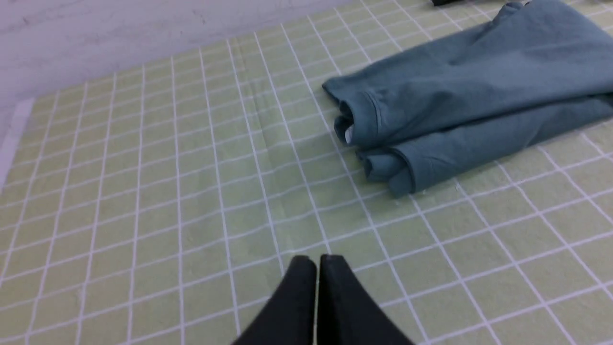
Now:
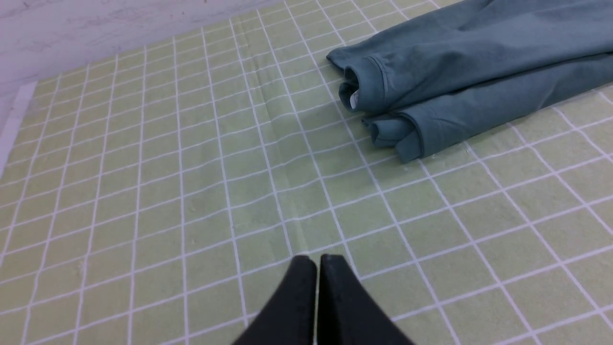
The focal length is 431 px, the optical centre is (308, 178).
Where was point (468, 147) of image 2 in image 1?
[457, 184]
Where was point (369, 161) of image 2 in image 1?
[363, 194]
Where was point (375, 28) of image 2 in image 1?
[369, 58]
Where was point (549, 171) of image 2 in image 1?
[533, 211]
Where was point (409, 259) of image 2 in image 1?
[400, 296]
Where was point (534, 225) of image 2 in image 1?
[519, 265]
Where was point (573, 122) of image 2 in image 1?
[557, 162]
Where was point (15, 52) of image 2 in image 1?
[13, 70]
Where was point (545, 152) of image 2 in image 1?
[530, 191]
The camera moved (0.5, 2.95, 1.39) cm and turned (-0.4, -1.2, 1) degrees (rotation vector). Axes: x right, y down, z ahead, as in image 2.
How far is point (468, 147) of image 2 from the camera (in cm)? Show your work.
In image 1: (457, 184)
Lens distortion: small
With the camera's turn undone = (457, 184) rotated by (0.4, 1.2, -1) degrees = (467, 178)
Parallax in y = 178 − 147 = 31 px
Pixels from centre = 178 − 178 = 0 px
Depth = (focal length × move down − pixels from centre × move ahead) ÷ parallax = (431 × 2.95 − 0 × 1.39) ÷ 31 = (1271.45 − 0) ÷ 31 = 1271.45 ÷ 31 = 41.0 cm
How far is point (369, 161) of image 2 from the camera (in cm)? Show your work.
In image 1: (363, 194)
Lens distortion: small
With the camera's turn undone = (363, 194) rotated by (0.4, 1.2, -1) degrees = (372, 190)
Parallax in y = 190 − 161 = 29 px
Pixels from centre = 190 − 178 = 12 px
Depth = (focal length × move down − pixels from centre × move ahead) ÷ parallax = (431 × 2.95 − 12 × 1.39) ÷ 29 = (1271.45 − 16.68) ÷ 29 = 1254.77 ÷ 29 = 43.3 cm
